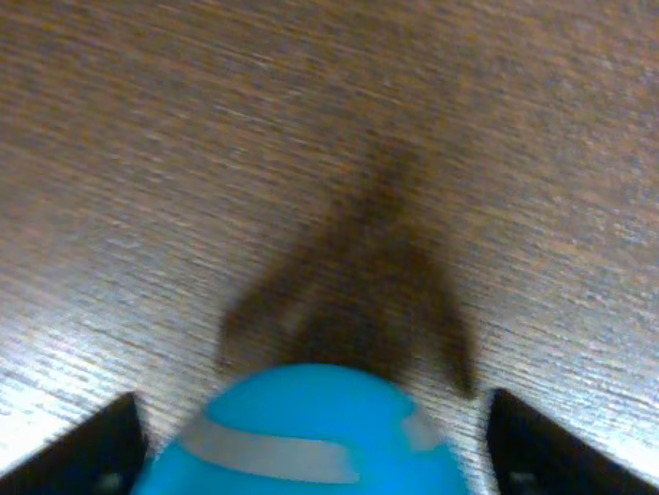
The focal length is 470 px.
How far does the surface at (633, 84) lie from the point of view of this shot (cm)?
~9.5 cm

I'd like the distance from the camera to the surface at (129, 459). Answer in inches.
~3.4 in

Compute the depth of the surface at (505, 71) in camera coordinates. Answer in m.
~0.097 m

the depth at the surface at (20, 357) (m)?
~0.123 m

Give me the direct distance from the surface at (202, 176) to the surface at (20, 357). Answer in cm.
~7.2 cm

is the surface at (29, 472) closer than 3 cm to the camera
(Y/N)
N

